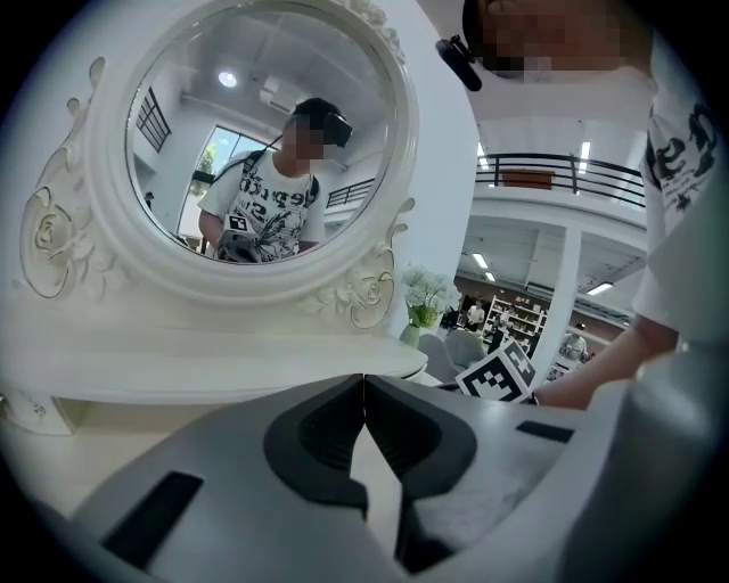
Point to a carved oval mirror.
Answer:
(252, 149)

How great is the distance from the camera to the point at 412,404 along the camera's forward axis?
67 millimetres

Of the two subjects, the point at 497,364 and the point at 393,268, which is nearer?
the point at 497,364

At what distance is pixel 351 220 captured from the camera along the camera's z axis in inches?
11.31

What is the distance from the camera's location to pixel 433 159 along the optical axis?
424 mm

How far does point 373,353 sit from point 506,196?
2.949m

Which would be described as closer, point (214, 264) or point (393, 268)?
point (214, 264)

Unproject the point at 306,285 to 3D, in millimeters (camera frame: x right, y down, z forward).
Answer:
(-85, -8, 248)

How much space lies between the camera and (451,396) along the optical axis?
7.1 cm

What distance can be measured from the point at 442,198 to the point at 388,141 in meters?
0.304

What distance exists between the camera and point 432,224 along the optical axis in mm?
505

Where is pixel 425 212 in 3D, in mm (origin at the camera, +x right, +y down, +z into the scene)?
(176, -227, 457)

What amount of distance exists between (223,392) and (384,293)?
0.322 metres

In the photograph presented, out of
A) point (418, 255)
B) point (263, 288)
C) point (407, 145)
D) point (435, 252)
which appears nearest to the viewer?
point (263, 288)

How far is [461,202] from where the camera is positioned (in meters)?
0.669

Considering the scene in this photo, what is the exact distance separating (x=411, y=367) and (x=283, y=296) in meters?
0.236

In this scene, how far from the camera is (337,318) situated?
1.028 ft

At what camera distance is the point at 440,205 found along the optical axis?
0.517 metres
